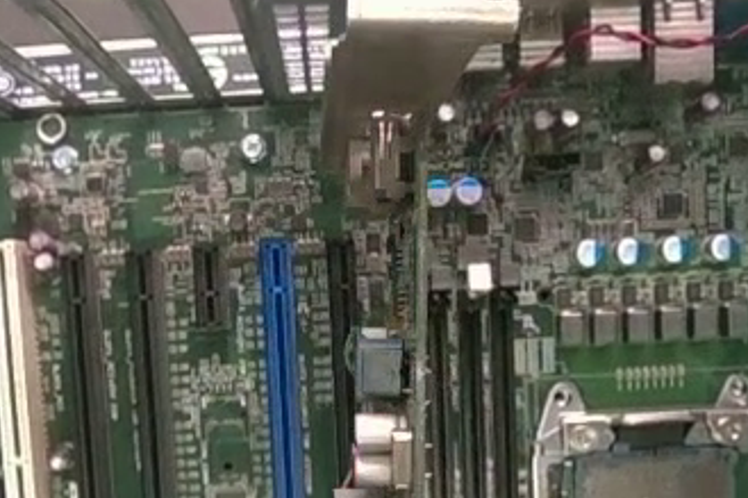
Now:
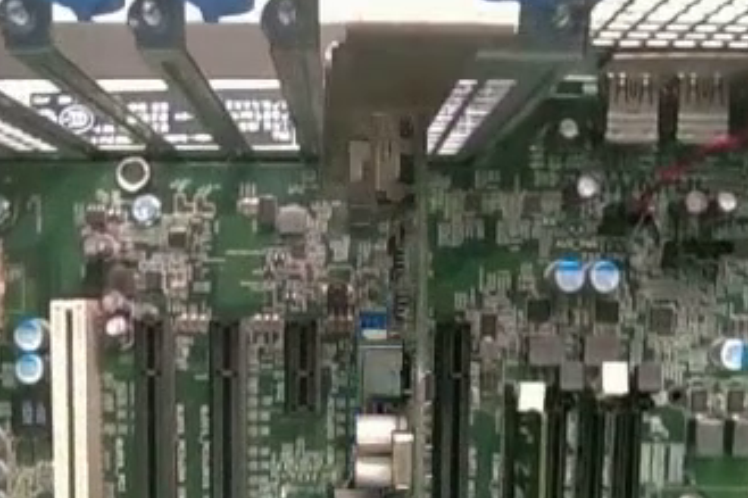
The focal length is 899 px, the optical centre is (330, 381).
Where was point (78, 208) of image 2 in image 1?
[5, 161]
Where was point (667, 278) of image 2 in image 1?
[527, 191]
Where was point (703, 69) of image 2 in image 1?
[536, 1]
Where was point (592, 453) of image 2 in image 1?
[470, 349]
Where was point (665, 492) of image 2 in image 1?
[540, 381]
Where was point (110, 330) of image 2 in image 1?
[38, 266]
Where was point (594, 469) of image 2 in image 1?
[473, 363]
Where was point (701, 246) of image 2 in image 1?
[551, 159]
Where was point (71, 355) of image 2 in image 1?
[5, 289]
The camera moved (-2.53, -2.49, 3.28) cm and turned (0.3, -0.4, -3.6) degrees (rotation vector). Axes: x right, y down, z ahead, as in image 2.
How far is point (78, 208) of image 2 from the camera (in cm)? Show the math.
Match in image 1: (5, 161)
Lens distortion: small
With the camera's turn undone = (5, 161) rotated by (-0.3, 0.4, 3.6) degrees = (27, 147)
Parallax in y = 147 - 208 = -61 px
Pixels from centre = 147 - 381 = -234 px
Depth = (focal length * move down - pixels from centre * move ahead) / parallax = (899 * (-2.49) - (-234) * 3.28) / (-61) = (-2238.51 - (-767.52)) / (-61) = -1470.99 / (-61) = 24.1 cm
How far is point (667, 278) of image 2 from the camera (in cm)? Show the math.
Match in image 1: (527, 191)
Lens distortion: small
With the camera's turn undone = (527, 191) rotated by (-0.3, 0.4, 3.6) degrees = (545, 209)
Parallax in x = 545 - 667 = -122 px
Pixels from centre = 545 - 330 = 215 px
Depth = (focal length * move right - pixels from centre * move ahead) / parallax = (899 * (-2.53) - 215 * 3.28) / (-122) = (-2274.47 - 705.2) / (-122) = -2979.67 / (-122) = 24.4 cm
